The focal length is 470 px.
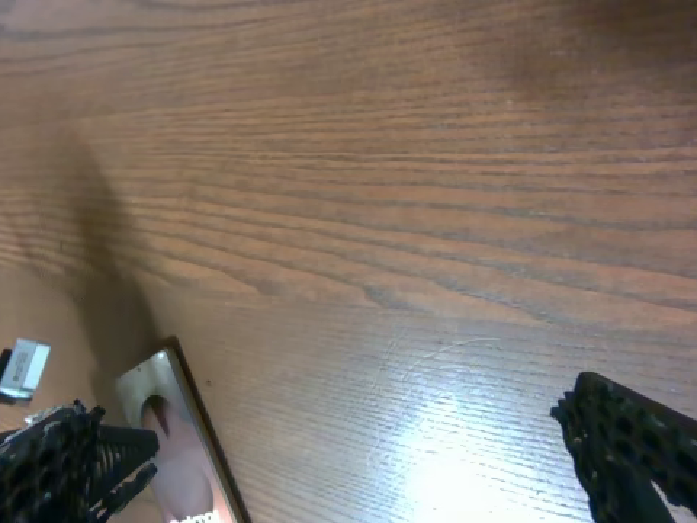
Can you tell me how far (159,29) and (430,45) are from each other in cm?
22.4

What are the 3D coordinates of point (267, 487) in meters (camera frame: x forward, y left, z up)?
(0.330, 0.057, -0.160)

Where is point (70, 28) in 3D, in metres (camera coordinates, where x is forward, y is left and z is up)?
(0.407, 0.253, 0.212)

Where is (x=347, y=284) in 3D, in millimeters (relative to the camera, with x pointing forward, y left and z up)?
(300, 1, -14)

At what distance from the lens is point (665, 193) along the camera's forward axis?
23.2 cm

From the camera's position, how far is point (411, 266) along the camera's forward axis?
283mm

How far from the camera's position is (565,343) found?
251 mm

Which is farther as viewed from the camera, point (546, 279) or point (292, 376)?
point (292, 376)

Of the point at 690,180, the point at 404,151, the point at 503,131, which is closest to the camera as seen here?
the point at 690,180

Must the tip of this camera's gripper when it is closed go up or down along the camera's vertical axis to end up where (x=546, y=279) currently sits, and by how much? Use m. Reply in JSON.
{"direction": "up", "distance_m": 0.025}

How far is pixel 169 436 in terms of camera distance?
357mm

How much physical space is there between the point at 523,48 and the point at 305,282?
18.4 centimetres

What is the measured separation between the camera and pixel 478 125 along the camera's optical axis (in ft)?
0.87

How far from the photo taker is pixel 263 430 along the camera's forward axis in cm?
33.0

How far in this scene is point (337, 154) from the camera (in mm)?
301

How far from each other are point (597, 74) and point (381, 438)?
233mm

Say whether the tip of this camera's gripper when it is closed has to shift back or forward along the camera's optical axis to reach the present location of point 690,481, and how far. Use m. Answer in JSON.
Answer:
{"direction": "back", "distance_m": 0.027}

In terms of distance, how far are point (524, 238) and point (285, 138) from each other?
164 millimetres

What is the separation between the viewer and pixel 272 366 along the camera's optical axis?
326 mm

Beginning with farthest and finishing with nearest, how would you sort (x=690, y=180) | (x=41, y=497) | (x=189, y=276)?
(x=189, y=276) > (x=690, y=180) > (x=41, y=497)

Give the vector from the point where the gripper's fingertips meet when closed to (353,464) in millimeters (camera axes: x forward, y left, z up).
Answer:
(207, -10, -95)

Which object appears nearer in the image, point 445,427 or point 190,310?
point 445,427

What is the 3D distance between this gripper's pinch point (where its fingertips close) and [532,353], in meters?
0.19

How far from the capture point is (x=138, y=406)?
37.2 cm

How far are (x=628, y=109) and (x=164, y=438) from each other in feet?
1.22

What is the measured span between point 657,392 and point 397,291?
5.39 inches

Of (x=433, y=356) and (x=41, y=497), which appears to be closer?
(x=41, y=497)
